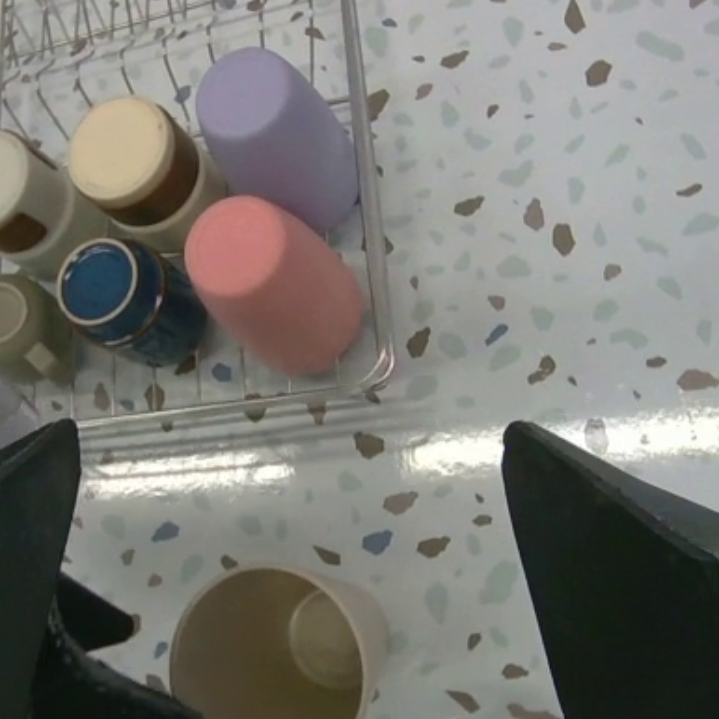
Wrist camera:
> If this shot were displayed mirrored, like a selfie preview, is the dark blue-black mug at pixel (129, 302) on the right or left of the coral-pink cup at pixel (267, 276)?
right
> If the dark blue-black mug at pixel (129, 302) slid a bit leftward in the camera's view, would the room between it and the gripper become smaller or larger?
larger
